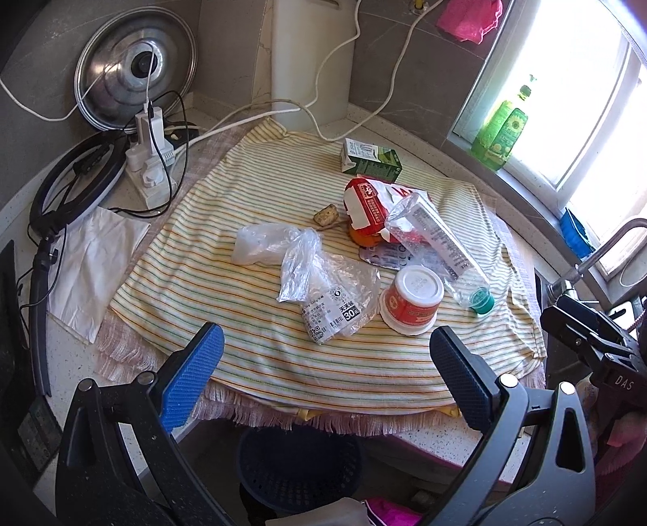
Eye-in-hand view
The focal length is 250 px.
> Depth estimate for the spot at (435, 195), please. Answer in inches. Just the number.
18
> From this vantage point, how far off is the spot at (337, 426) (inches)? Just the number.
8
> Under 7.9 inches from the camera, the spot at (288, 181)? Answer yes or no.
No
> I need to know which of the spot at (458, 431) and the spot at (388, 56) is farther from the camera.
spot at (388, 56)
